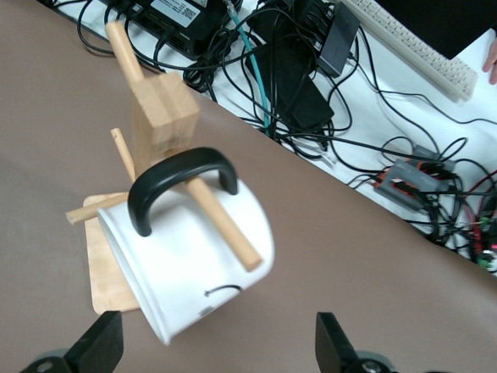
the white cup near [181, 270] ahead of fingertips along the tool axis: 2 cm
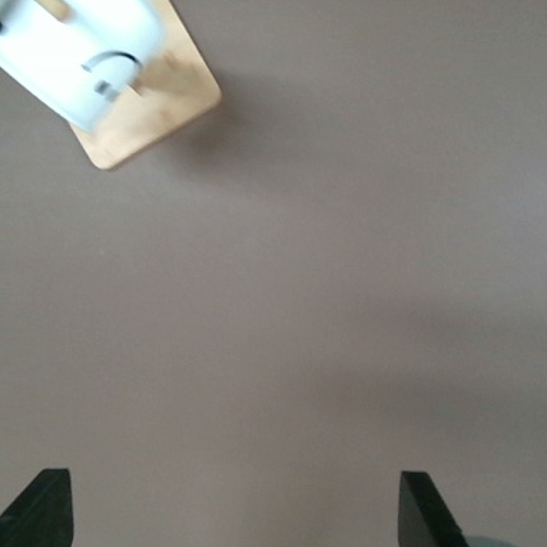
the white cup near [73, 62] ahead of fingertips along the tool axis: 18 cm
